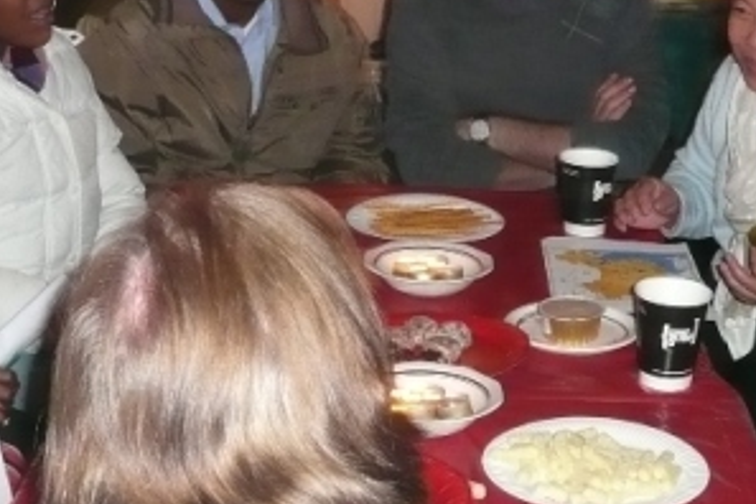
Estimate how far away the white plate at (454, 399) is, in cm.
202.1
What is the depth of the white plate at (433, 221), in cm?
272.3
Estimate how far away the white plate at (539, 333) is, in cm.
222.6
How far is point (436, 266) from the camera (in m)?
2.484
